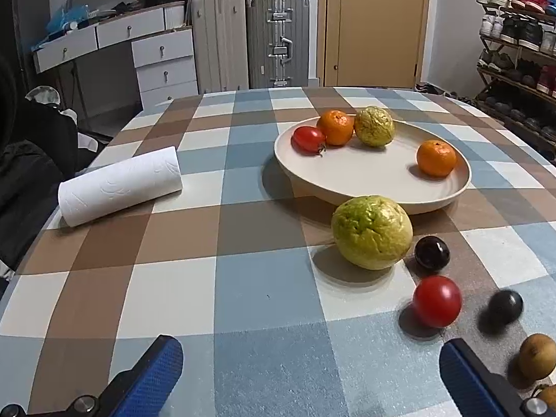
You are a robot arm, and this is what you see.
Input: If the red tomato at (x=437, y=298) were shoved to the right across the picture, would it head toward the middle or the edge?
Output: the edge
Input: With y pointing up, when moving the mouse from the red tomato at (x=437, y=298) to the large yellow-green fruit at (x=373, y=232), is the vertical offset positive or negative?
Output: positive
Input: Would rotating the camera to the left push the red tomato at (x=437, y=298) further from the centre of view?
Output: yes
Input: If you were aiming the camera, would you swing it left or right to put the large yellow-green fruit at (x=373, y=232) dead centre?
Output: right
